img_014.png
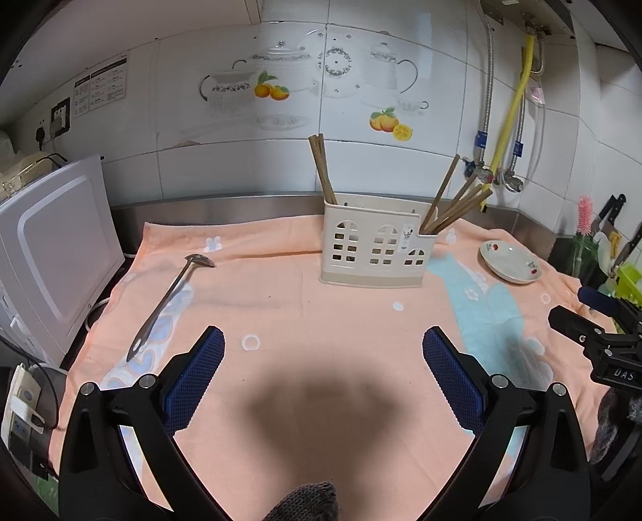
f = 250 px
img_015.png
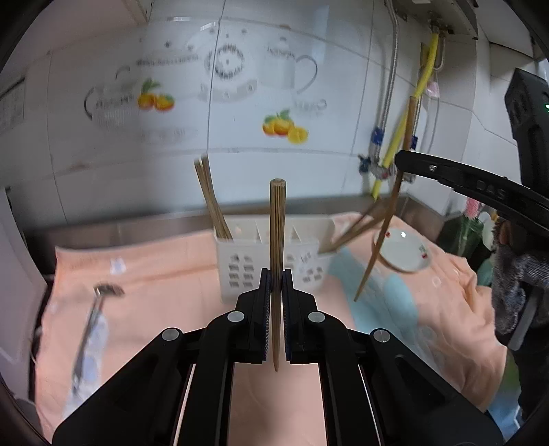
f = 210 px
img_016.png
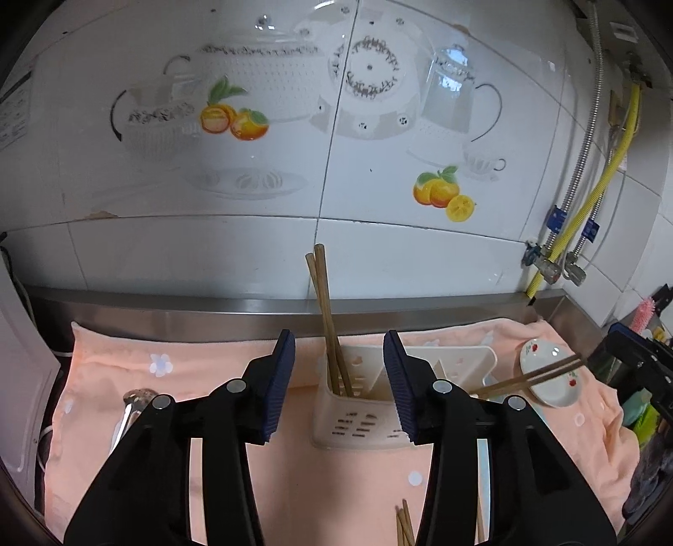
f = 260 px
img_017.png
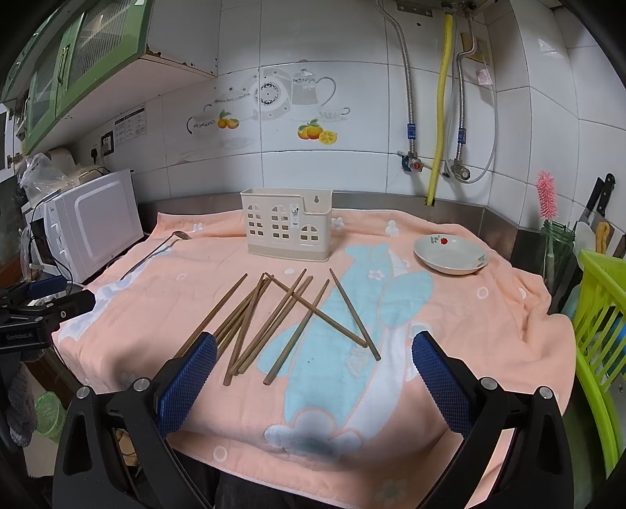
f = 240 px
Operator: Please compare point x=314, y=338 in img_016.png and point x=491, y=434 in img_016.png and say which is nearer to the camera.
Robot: point x=491, y=434 in img_016.png
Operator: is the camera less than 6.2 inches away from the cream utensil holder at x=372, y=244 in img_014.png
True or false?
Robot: false
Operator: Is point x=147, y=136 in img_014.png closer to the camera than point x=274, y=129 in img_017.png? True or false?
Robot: true
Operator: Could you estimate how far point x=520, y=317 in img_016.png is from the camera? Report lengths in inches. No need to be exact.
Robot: 18 inches
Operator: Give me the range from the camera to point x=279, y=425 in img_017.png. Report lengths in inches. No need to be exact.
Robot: 8 inches
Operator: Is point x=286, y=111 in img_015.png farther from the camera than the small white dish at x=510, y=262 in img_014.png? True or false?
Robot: false
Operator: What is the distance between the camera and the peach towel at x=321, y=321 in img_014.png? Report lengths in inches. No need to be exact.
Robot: 14 inches
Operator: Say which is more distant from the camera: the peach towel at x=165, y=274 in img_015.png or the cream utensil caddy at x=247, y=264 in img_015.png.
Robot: the peach towel
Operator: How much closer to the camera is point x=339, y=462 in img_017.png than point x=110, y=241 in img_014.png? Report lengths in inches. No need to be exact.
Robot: 7 inches
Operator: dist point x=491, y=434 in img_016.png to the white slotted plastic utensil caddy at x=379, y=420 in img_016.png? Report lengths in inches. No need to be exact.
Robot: 7 inches
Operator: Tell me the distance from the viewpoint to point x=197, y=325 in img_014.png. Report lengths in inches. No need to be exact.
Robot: 12 inches
